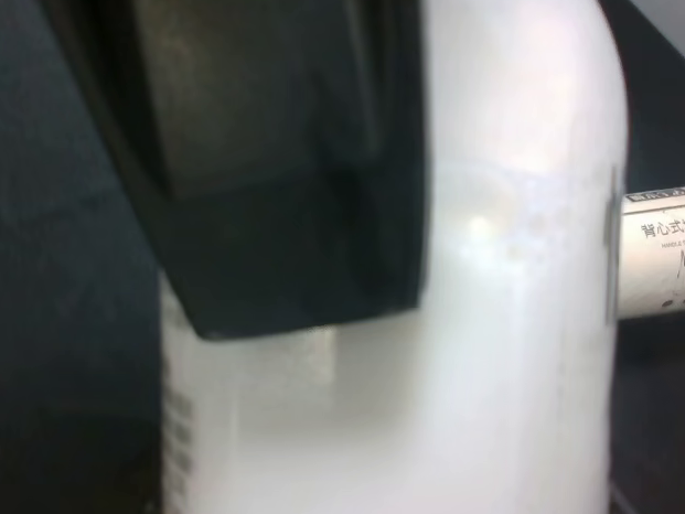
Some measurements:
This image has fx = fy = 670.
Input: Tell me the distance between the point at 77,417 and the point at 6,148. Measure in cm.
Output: 16.4 centimetres
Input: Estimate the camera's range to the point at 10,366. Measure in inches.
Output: 13.4 inches
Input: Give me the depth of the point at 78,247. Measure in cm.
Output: 37.2 centimetres
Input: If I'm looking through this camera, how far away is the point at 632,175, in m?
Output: 0.435 metres
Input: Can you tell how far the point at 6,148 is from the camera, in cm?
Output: 39.1 centimetres
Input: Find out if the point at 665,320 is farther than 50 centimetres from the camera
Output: no
